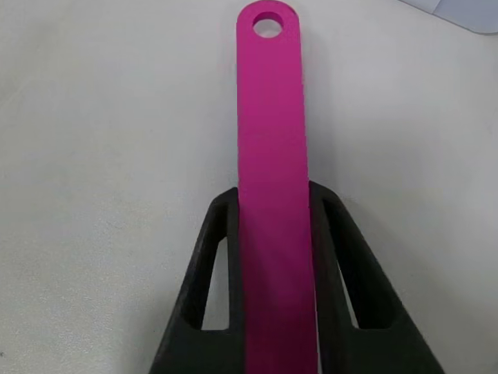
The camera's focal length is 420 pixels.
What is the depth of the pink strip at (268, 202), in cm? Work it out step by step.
Physical span ~ 2.0 cm
Edge pixels: (238, 203), (309, 201)
Span in the image = sqrt((309 - 238)**2 + (203 - 201)**2) = 71 px
Depth = focal length * physical span / span in the image = 420 * 2.0 / 71 = 11.8 cm
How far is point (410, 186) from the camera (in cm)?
13.2
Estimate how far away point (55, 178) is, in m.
0.130
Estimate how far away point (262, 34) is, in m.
0.140
